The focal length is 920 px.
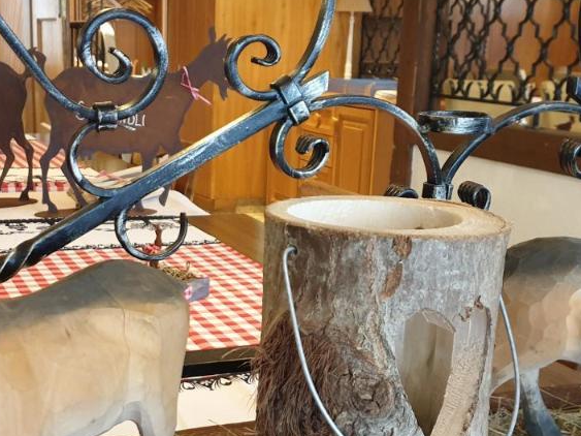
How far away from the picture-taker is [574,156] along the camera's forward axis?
0.90 m

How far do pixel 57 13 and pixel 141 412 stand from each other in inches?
117

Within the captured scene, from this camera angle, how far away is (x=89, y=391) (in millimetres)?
636

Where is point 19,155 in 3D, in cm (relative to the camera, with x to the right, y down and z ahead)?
(-100, -23, 342)

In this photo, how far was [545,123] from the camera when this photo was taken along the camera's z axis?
2.62 meters

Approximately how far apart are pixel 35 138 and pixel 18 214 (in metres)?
1.41

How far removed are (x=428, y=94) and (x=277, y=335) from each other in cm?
157

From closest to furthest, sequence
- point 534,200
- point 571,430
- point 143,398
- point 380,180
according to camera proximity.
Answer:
point 143,398 → point 571,430 → point 534,200 → point 380,180

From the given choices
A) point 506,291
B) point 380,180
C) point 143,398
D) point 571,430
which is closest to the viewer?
point 143,398

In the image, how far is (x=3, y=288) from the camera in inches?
65.7

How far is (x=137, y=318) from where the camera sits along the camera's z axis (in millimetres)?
672

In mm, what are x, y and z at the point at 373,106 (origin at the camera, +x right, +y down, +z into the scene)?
(74, -99, 848)

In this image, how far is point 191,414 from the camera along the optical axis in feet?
4.09

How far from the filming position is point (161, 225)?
6.60 feet

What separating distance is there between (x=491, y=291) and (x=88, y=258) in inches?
48.5

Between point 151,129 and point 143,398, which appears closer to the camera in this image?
point 143,398

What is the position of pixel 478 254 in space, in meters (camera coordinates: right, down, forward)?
(0.15, 0.03, 0.73)

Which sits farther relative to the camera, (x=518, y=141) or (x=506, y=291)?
(x=518, y=141)

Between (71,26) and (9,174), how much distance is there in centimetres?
52

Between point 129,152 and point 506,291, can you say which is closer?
point 506,291

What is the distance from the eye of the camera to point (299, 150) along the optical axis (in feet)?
2.72

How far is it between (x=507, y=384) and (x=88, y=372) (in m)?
0.68

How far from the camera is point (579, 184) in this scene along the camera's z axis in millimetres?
1908
